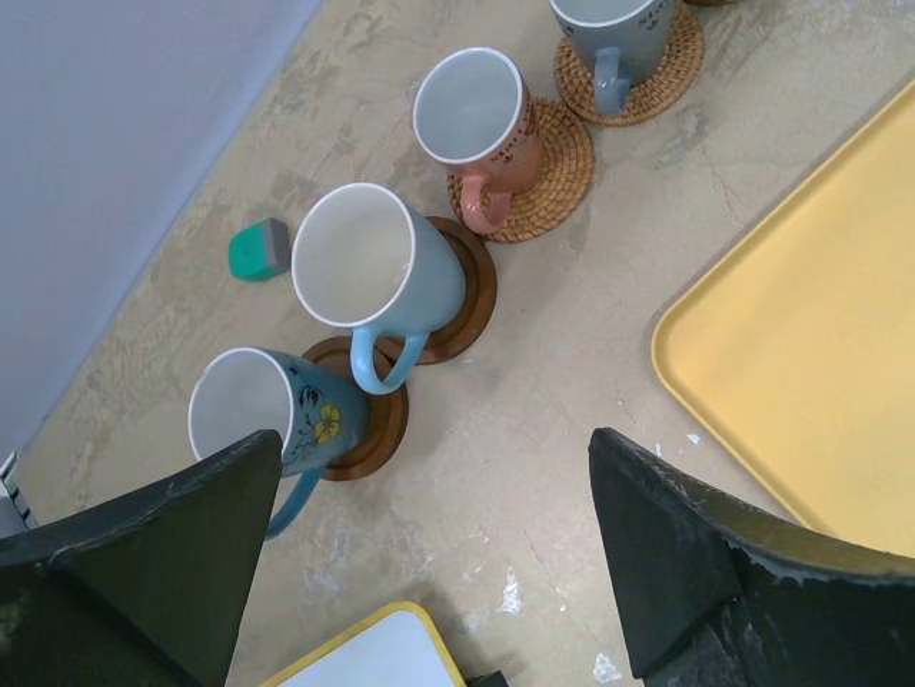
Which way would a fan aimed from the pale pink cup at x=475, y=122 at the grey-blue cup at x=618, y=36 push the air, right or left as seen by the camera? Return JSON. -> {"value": "right"}
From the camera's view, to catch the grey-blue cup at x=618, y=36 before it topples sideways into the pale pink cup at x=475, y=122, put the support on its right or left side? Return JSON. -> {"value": "left"}
